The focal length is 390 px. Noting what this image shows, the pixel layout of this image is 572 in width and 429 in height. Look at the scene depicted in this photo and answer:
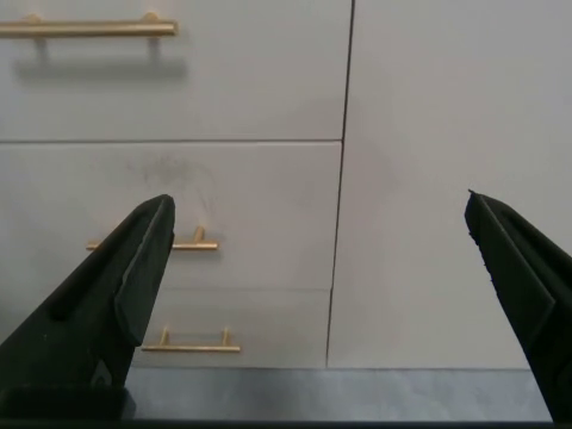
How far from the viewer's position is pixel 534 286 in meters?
0.090

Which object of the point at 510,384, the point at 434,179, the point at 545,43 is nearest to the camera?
the point at 545,43

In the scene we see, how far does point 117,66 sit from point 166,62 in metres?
0.040

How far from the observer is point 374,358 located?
669 mm

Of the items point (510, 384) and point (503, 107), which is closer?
point (503, 107)

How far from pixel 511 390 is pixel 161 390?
0.636 m

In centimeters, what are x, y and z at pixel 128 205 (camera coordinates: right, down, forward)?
(-16.9, -0.9, 41.7)

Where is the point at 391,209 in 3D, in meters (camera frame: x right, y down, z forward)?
(0.114, -0.005, 0.417)

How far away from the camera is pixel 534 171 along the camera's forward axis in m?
0.374

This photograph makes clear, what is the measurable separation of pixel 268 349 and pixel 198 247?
296mm

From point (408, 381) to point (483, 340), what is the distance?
15.9 cm

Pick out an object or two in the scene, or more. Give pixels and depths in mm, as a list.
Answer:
- drawer fronts (129, 190): 402 mm

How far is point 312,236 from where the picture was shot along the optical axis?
44.8 cm

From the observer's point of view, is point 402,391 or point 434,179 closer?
point 434,179

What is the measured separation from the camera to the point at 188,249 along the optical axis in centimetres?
43.3

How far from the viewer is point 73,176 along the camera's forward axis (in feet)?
1.283

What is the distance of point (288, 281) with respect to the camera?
1.674 feet

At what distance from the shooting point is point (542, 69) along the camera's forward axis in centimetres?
30.0
